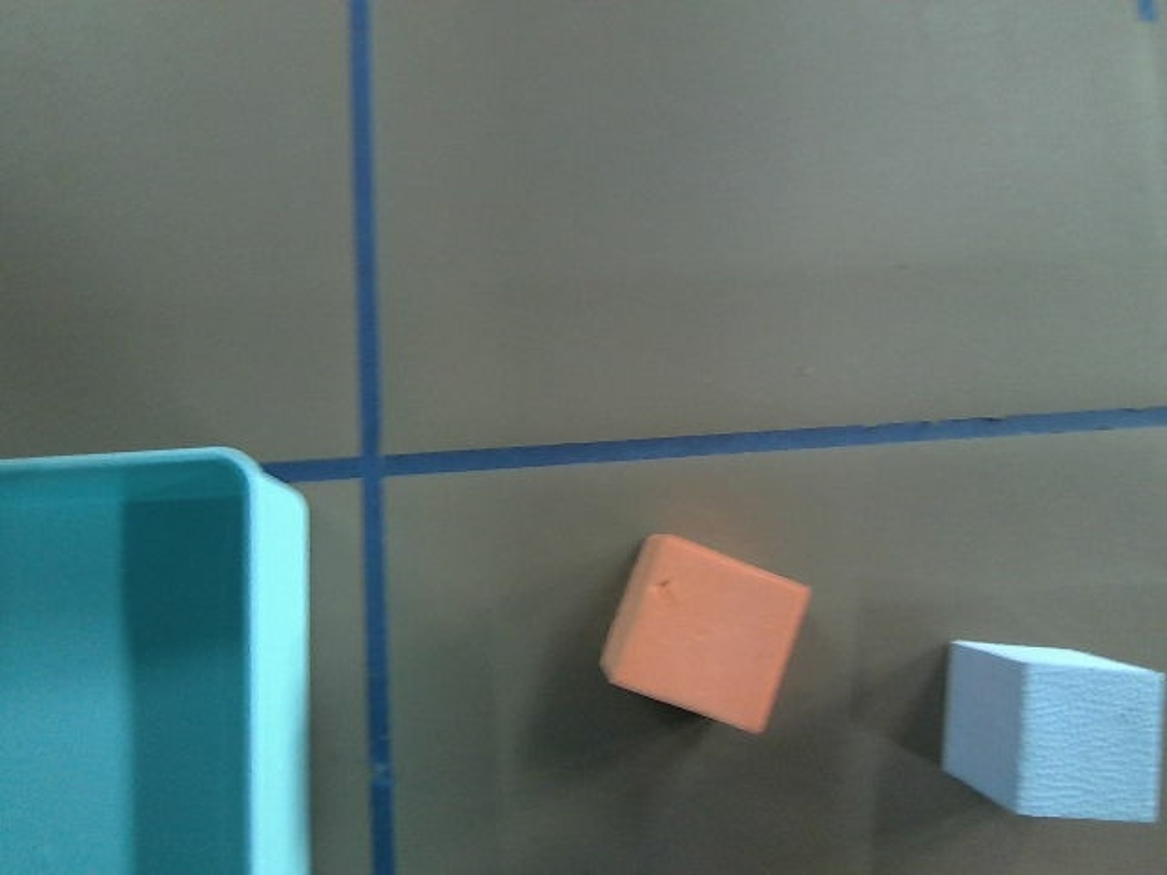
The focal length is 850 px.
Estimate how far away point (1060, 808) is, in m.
0.336
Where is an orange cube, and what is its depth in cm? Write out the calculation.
Position in the image: (706, 631)
Opposite edges: (678, 705), (730, 558)
Apparent size = sqrt((730 - 678)**2 + (705 - 558)**2) = 156 px
True size ~ 6.1 cm
Depth = focal length * true size / apparent size = 850 * 6.1 / 156 = 33.2 cm
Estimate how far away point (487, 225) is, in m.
0.405
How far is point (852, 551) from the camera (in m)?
0.403
